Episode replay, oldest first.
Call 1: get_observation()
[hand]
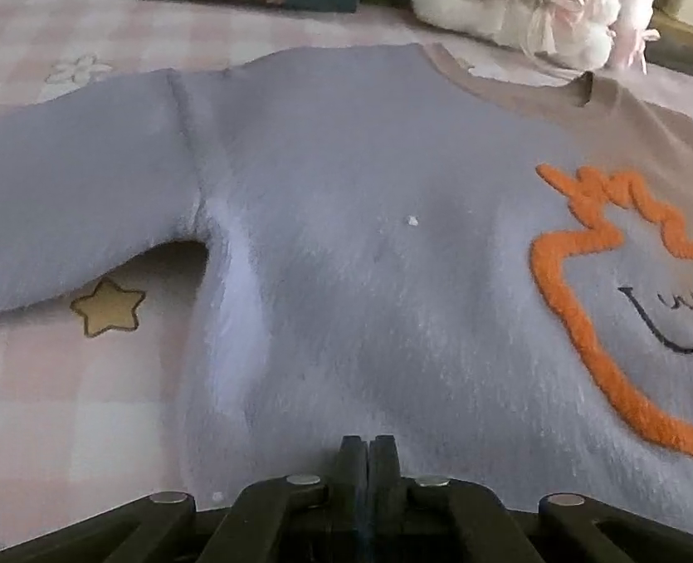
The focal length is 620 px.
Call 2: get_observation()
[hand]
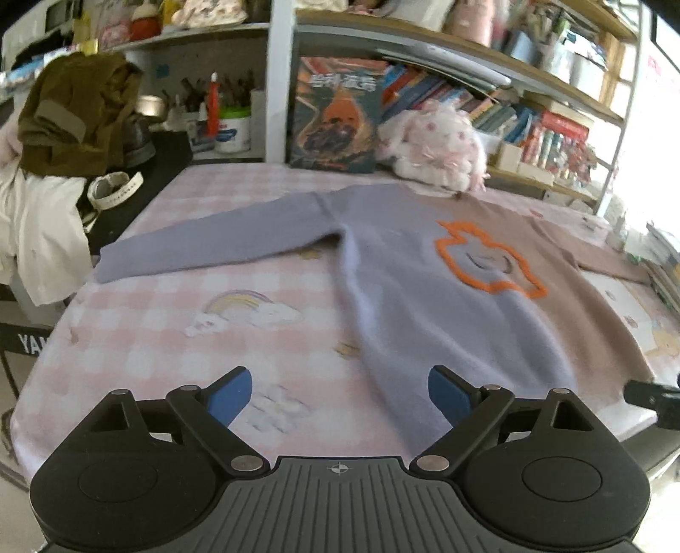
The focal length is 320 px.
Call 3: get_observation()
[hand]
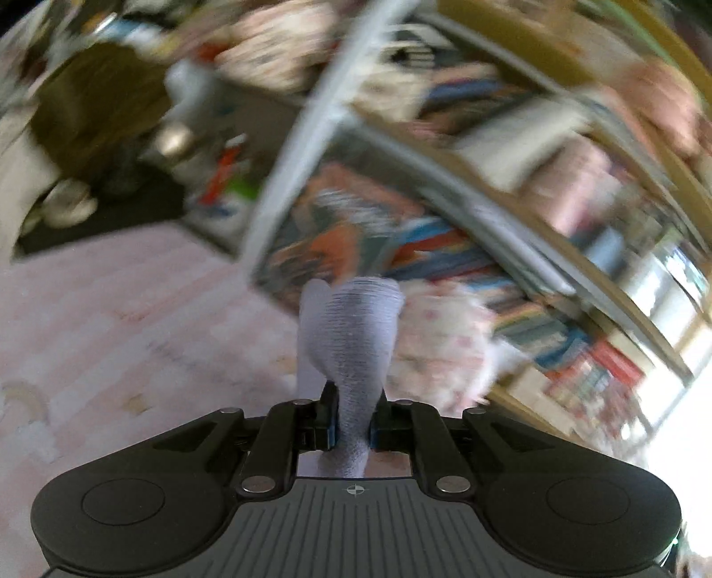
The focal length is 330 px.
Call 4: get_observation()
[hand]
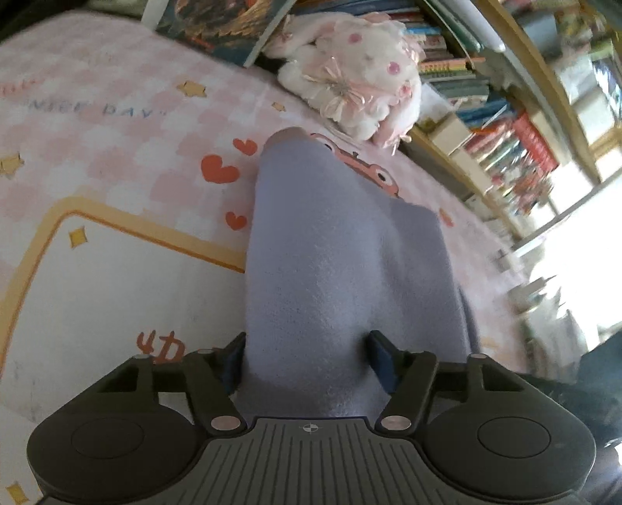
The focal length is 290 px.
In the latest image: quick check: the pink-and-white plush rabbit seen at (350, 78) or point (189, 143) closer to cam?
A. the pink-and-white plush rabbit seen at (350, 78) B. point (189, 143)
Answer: B.
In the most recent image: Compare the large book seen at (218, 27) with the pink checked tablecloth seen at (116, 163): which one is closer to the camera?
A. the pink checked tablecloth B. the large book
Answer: A.
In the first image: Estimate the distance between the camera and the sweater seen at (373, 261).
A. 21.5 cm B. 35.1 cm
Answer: A.
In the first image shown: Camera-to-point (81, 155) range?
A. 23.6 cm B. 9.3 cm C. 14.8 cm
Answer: A.
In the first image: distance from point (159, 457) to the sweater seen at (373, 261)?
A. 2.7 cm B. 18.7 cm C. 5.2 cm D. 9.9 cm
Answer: D.
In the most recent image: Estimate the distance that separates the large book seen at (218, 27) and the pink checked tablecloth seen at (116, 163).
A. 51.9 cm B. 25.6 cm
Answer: B.
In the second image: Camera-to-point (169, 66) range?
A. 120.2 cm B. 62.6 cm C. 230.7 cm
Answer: B.
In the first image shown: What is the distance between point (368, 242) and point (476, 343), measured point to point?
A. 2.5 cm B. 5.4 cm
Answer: B.
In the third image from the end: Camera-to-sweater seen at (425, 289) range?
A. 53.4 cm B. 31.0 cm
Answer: B.
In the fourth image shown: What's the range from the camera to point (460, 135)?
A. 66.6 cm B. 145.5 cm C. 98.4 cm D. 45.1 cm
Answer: D.
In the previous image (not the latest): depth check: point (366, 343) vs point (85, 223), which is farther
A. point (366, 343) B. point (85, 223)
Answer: B.
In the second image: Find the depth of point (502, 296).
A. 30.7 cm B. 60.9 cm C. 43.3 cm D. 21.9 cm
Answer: A.
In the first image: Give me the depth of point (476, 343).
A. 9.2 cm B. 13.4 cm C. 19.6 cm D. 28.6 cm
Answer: C.
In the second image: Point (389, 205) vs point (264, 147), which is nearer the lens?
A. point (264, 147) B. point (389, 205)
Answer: B.
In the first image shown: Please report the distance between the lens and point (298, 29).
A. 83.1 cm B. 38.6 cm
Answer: B.
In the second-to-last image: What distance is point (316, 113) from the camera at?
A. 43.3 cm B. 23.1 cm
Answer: A.
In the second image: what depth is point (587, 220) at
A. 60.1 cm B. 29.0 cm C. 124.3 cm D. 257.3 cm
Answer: A.
